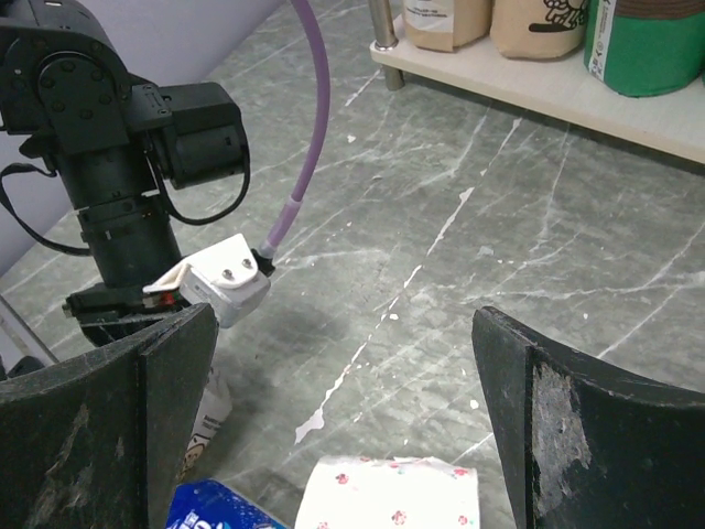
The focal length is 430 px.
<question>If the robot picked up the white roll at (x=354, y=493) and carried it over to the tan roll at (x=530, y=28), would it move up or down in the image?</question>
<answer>up</answer>
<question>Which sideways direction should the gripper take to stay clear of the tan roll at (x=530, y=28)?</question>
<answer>left</answer>
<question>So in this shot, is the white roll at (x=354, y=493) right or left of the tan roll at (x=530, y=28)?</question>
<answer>left</answer>
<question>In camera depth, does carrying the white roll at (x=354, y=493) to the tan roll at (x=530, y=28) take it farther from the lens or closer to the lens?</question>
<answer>farther</answer>
